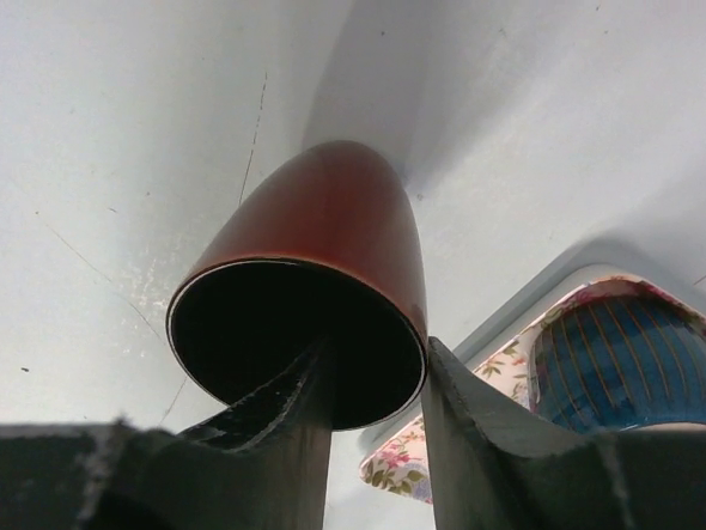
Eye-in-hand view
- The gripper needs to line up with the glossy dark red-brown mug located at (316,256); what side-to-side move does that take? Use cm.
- 1.3 cm left
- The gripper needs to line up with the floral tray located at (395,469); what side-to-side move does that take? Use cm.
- 1.1 cm right
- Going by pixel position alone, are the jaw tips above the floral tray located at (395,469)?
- yes
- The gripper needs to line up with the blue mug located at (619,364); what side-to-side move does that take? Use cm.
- 9.8 cm right
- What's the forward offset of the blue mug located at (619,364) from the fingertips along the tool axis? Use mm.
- 14 mm
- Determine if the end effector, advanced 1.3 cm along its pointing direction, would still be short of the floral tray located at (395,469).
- yes
